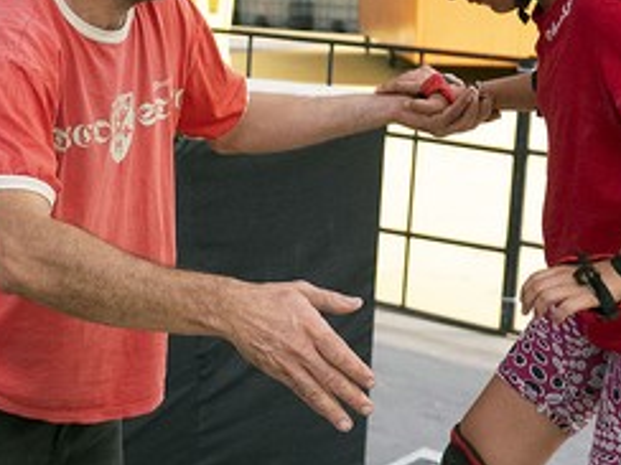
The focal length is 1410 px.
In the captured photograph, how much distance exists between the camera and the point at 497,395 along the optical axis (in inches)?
105

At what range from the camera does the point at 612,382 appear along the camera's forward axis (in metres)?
2.41

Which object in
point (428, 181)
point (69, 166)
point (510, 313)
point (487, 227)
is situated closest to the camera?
point (69, 166)

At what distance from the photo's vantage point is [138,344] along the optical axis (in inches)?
98.2

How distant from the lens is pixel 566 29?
231cm

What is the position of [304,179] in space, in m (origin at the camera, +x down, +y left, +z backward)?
(-0.15, 0.02, -4.13)

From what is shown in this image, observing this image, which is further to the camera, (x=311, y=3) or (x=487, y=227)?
(x=311, y=3)

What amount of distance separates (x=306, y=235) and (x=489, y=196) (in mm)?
7044

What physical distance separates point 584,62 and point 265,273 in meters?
1.88

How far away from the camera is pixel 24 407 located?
2352 mm

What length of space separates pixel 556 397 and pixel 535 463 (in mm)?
135

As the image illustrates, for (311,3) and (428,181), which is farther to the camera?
(311,3)

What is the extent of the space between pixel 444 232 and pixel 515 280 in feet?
8.67

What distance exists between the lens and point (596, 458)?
7.92ft

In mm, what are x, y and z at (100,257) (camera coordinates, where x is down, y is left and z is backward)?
(35, 289, -1942)

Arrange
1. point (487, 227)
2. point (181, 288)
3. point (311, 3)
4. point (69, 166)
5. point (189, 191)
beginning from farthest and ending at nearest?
point (311, 3) → point (487, 227) → point (189, 191) → point (69, 166) → point (181, 288)

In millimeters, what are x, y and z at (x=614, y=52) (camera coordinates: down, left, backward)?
(-279, -471, -2215)

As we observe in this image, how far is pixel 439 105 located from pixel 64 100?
2.72 feet

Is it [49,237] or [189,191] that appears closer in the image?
[49,237]

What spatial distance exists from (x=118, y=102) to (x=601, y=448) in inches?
39.7

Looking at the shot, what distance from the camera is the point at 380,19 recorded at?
62.1 feet

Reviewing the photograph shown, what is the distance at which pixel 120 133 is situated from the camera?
7.85 feet

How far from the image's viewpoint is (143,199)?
2.50m
